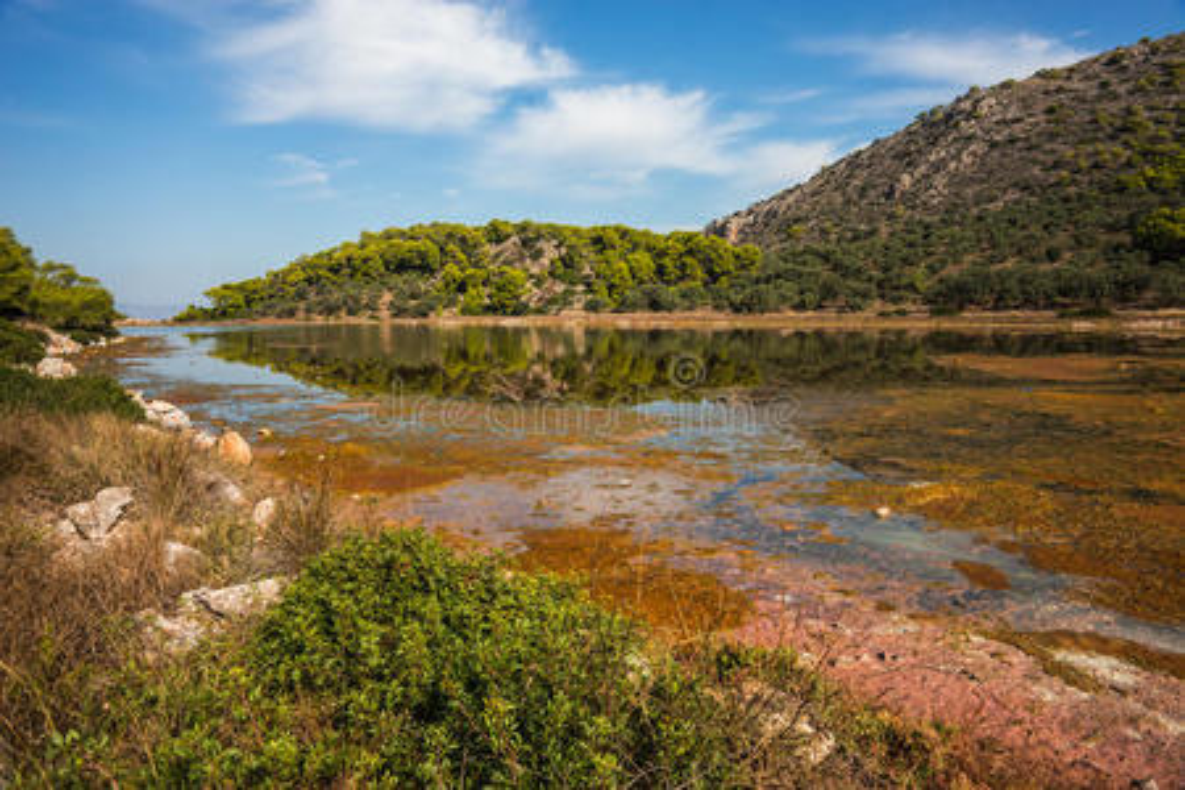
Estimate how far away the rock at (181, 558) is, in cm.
505.9
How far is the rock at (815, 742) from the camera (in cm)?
328.8
